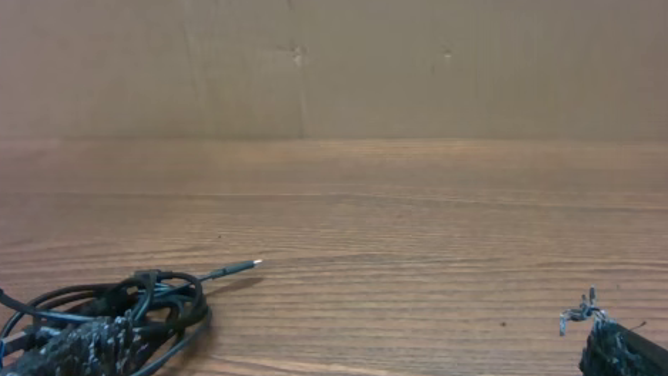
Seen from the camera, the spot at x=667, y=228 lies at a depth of 393mm.
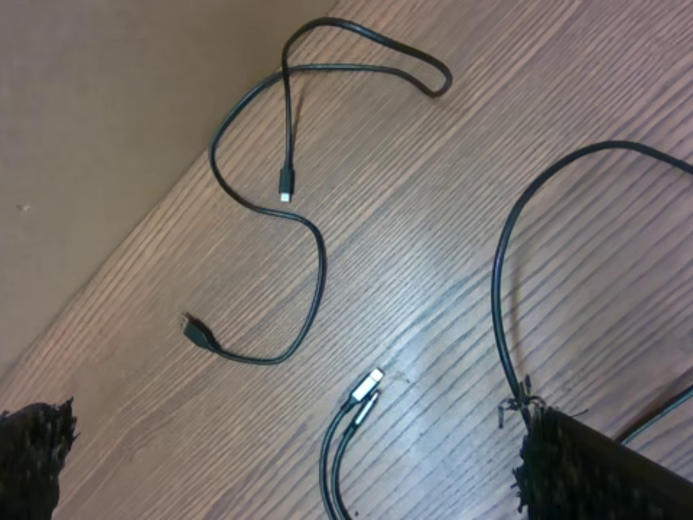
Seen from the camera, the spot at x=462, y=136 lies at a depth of 372mm.
